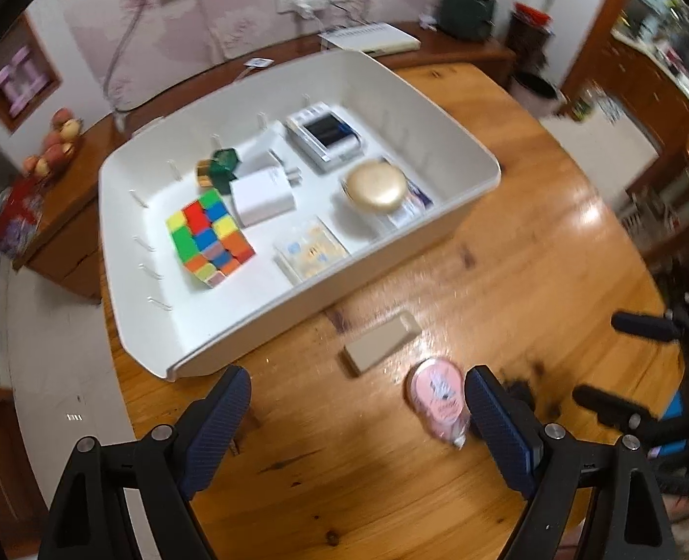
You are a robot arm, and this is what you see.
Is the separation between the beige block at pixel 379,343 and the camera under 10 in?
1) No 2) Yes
2
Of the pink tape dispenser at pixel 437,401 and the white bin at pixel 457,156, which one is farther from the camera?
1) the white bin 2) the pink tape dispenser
1
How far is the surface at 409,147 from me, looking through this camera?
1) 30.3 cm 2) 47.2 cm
1
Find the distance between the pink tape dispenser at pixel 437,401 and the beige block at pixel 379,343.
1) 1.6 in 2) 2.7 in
2
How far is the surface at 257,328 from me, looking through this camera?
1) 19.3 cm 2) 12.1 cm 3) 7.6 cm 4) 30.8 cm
1
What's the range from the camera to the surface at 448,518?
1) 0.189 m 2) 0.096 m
1
